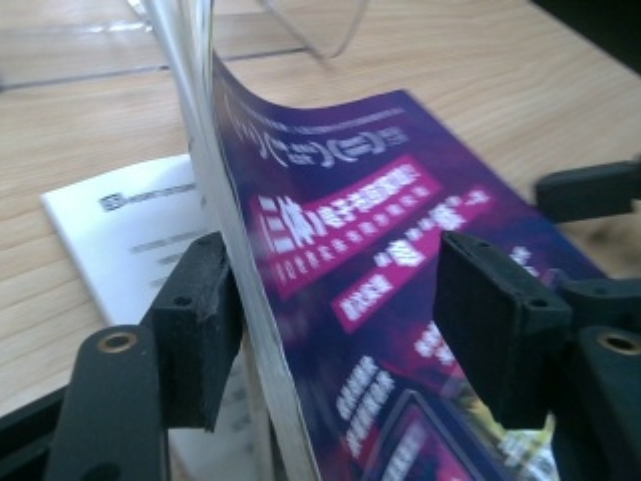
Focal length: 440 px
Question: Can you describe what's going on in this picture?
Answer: A black gripper is open around a thin booklet or magazine that has a dark, glossy cover with bright banners and pale lettering. A printed sheet lies behind it on a wood-grain surface. Part of a clear, see-through object is visible near the top.

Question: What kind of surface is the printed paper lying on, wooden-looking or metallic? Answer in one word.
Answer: Wooden-looking

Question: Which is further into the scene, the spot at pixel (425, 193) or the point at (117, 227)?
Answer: The spot at pixel (425, 193).

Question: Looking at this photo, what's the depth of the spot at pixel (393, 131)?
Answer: 20.8 centimetres.

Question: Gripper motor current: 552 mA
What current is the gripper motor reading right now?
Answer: The gripper motor current is 552 mA.

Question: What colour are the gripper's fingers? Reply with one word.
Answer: Black

